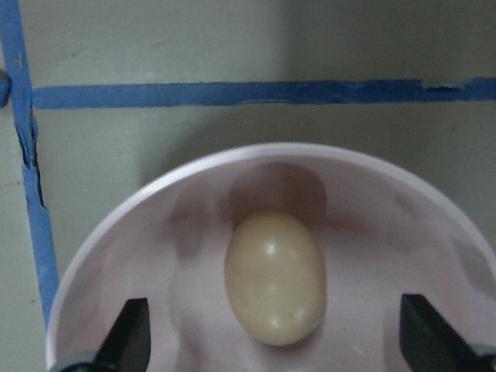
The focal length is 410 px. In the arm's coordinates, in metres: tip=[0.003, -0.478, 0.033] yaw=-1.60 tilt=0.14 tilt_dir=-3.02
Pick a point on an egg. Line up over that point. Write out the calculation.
Egg: pixel (275, 269)
Going straight down, the gripper lands at: (270, 304)
Error right in the picture ~ 0.003 m
Error up in the picture ~ 0.013 m
Picture right, in the arm's axes = (cos(yaw), sin(yaw)) = (cos(-1.60), sin(-1.60)) = (-0.029, -1.000)
Picture up, in the arm's axes = (-sin(yaw), cos(yaw)) = (1.000, -0.029)
Move = error right * picture right + error up * picture up = 0.003 * (-0.029, -1.000) + 0.013 * (1.000, -0.029) = (0.013, -0.003) m
Goal = tip + move = (0.003, -0.478) + (0.013, -0.003) = (0.016, -0.481) m
Length of the move = sqrt(0.013**2 + (-0.003)**2) = 0.013 m
Lined up before the move (within 0.02 m)? 0.013 < 0.02, so yes
